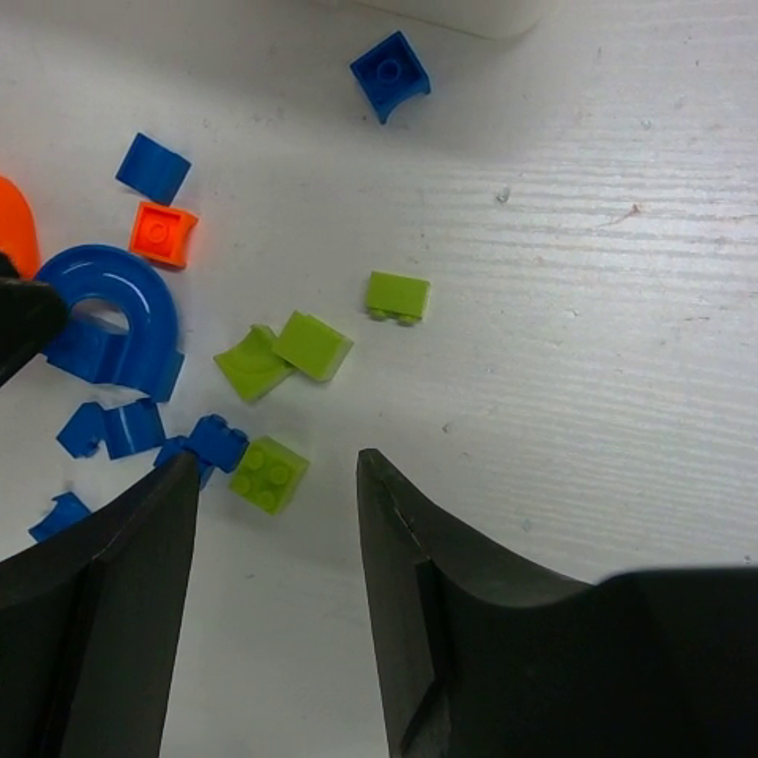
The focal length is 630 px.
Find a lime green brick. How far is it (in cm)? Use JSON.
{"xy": [395, 296], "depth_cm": 16.8}
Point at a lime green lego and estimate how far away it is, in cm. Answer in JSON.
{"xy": [269, 474], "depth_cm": 17.5}
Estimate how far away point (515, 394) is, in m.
0.167
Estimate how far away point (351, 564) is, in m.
0.181
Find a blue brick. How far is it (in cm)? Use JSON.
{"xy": [153, 169], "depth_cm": 18.6}
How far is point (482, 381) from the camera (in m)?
0.169
